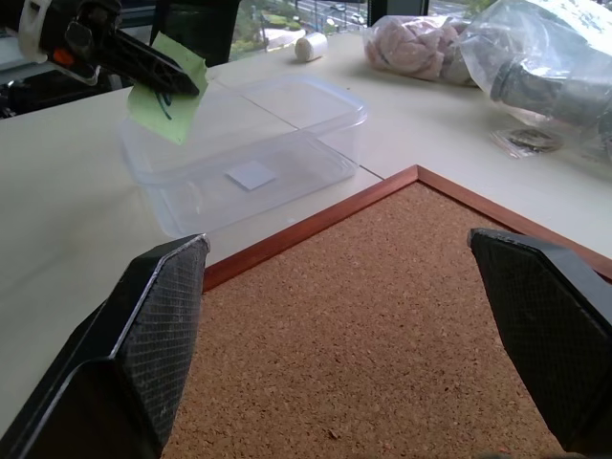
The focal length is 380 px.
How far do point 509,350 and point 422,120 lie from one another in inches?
15.05

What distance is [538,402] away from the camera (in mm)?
71

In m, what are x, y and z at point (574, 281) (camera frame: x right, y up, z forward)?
(0.048, -0.009, 0.065)

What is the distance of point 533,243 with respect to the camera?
7.7cm

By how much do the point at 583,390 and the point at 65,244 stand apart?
0.331m

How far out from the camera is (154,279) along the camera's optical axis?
0.069 m

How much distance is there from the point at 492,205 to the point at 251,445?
0.237m

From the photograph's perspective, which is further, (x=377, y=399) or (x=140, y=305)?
(x=377, y=399)

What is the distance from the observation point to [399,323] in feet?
0.703

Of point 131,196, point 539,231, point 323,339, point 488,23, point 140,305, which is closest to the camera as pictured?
point 140,305

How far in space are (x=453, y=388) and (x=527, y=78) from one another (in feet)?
0.976

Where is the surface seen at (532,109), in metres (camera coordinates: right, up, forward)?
(0.206, 0.106, 0.329)

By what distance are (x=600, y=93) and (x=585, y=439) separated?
33.7 centimetres

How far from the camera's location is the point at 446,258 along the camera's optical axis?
0.832ft

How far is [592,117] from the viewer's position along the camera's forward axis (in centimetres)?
29.3

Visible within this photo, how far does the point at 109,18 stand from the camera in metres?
0.231

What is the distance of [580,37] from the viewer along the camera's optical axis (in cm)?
33.9

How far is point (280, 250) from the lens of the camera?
0.271 metres

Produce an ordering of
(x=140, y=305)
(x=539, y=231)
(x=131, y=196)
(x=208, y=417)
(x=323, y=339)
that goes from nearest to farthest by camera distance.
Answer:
(x=140, y=305) → (x=208, y=417) → (x=323, y=339) → (x=539, y=231) → (x=131, y=196)

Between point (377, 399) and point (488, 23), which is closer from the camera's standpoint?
point (377, 399)

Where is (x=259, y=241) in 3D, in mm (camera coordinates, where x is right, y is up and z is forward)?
(-30, -9, 277)

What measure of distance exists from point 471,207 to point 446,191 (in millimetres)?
26

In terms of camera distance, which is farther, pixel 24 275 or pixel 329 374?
pixel 24 275
